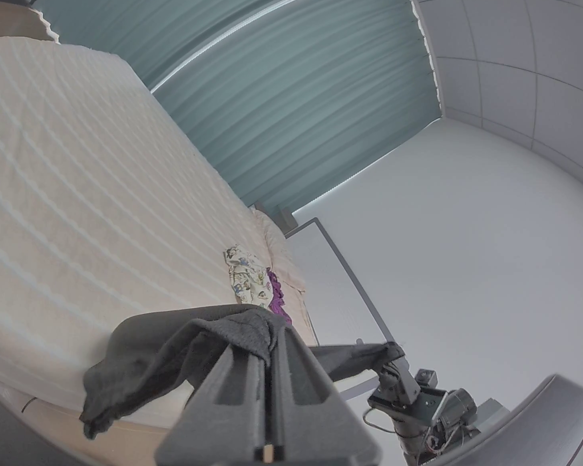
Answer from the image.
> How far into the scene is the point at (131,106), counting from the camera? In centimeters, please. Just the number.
68.3
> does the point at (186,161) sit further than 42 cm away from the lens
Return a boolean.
true
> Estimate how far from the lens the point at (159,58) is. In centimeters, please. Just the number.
104.7
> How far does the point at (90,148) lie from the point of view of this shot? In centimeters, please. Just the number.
38.0
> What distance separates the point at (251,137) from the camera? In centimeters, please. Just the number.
169.3
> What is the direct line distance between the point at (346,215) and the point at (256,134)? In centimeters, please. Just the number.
110.8
